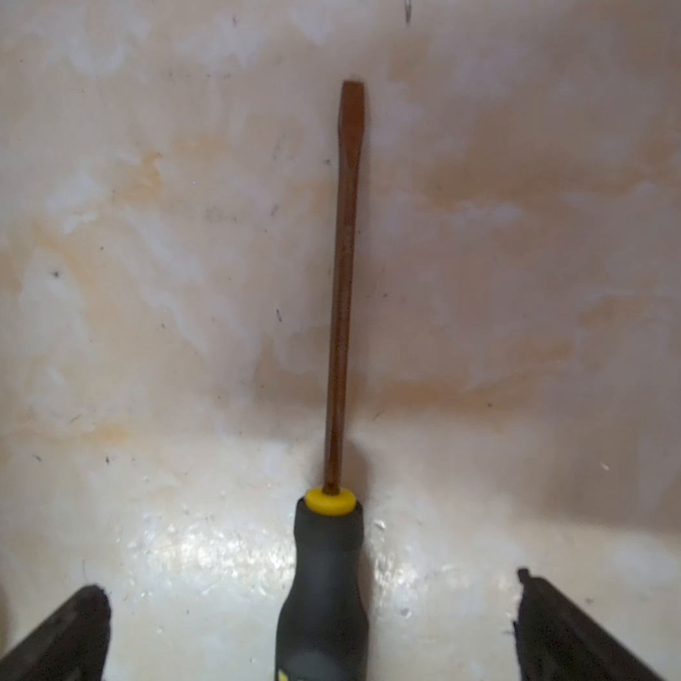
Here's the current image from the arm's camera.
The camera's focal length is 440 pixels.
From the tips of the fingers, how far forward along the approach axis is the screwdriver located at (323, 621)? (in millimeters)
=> Roughly 11 mm.
